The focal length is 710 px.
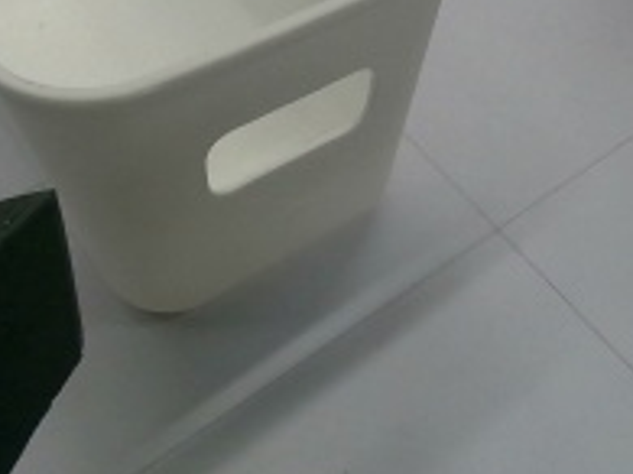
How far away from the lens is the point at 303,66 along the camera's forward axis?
0.133 meters

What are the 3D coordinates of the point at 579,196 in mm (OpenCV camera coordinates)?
(84, -13, 221)

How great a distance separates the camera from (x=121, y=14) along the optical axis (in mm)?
255

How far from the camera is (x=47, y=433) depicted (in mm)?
179

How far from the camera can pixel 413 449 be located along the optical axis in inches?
7.01

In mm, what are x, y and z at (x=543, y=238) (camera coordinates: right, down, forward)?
(70, 1, 213)

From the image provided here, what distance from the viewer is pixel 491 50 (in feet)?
0.835

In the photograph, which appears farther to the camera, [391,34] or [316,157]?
[316,157]

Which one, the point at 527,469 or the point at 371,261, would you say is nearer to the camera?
the point at 527,469

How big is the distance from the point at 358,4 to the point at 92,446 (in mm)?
124

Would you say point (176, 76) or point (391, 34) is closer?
point (176, 76)

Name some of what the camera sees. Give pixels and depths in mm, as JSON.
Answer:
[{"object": "white bin", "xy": [167, 86], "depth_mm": 117}]

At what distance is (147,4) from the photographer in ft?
0.847

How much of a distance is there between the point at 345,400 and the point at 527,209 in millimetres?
85

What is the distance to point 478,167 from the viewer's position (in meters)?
0.226

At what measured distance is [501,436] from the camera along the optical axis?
18.0 centimetres

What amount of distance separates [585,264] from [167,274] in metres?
0.123

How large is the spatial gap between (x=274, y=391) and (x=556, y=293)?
87mm
